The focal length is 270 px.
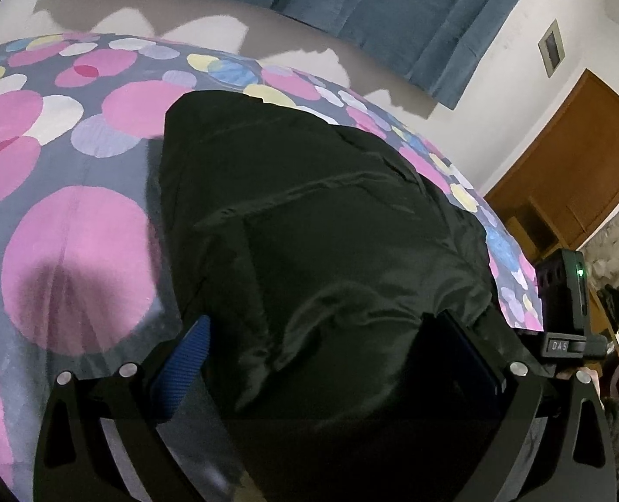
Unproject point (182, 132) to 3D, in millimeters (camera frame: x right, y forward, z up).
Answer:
(-100, 178, 91)

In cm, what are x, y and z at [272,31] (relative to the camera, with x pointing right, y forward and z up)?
(-11.2, 54.2, 59.3)

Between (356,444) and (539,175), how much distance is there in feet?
7.322

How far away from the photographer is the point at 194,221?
0.133 metres

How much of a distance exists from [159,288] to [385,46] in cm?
84.1

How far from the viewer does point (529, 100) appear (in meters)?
1.108

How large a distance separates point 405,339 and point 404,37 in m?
0.856

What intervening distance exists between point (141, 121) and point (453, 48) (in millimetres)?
978

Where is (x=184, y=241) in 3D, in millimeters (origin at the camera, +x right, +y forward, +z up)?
(-69, 136, 5)

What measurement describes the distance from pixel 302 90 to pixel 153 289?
0.500 metres

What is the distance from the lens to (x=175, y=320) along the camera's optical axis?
142 millimetres

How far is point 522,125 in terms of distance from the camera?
4.309 feet

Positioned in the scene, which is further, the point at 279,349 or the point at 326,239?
the point at 326,239

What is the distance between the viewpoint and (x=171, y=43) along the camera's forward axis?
0.381 metres

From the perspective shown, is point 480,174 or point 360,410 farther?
point 480,174

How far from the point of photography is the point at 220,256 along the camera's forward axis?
0.397ft

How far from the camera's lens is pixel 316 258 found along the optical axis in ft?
0.367

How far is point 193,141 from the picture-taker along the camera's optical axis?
0.552 feet

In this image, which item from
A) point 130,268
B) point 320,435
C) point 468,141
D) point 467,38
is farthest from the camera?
point 468,141

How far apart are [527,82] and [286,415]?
1.910 m

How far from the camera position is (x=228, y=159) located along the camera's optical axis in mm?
150

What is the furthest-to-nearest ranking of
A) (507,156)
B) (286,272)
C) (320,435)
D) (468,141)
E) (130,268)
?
(507,156) > (468,141) > (130,268) > (286,272) > (320,435)
